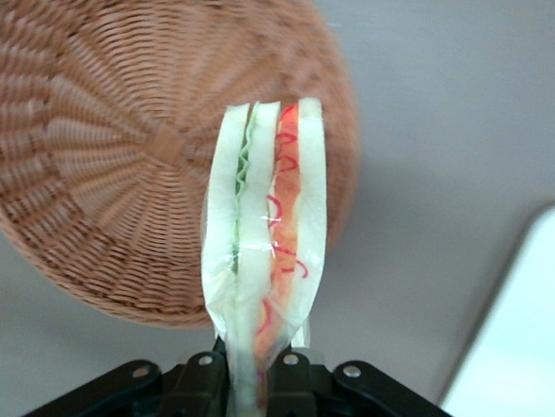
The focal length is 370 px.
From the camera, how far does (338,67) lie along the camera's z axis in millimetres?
232

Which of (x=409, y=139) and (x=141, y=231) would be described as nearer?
(x=409, y=139)

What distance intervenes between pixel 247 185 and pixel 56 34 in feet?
0.788

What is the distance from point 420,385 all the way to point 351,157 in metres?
0.264

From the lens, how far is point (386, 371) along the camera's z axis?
0.364 metres

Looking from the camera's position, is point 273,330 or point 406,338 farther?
point 406,338

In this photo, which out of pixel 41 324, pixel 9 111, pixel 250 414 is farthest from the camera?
pixel 41 324

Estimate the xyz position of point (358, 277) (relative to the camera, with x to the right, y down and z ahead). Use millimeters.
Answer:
(76, 64, 336)

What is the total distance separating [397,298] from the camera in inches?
13.34

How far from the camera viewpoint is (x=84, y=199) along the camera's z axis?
32.8cm

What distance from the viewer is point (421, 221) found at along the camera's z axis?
31.5 cm

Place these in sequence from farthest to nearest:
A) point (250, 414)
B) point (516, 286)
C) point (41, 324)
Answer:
point (41, 324) > point (516, 286) > point (250, 414)

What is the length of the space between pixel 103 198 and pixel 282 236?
0.247 m

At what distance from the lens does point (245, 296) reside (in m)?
0.126

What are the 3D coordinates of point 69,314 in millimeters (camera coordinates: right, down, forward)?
(-216, 110, 380)

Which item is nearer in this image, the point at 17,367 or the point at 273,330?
the point at 273,330

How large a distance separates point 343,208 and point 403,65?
123 millimetres

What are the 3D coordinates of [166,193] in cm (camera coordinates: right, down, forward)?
(-9.6, -1.3, 31.8)

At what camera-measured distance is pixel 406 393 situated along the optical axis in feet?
0.319

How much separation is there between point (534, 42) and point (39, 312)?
20.02 inches

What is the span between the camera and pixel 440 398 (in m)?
0.368

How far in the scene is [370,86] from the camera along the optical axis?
0.286 metres

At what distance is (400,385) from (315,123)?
0.108 metres
